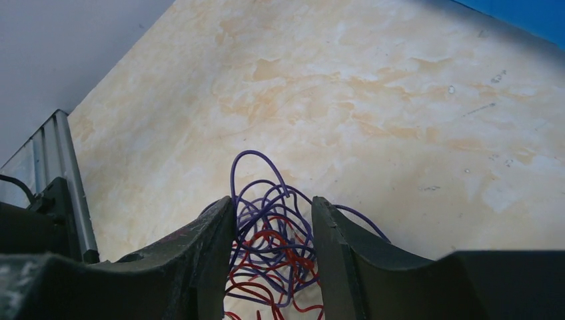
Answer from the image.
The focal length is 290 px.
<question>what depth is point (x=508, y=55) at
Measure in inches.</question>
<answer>The depth is 6.9 in.</answer>
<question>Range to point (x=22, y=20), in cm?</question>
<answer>Depth: 43.6 cm.</answer>
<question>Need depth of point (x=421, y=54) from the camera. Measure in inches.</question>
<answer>Approximately 8.2 in.</answer>
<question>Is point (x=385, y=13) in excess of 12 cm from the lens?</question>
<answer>Yes</answer>
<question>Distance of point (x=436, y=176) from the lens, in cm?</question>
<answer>I'd estimate 16.5 cm.</answer>
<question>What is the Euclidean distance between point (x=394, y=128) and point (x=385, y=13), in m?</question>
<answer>~0.116 m</answer>
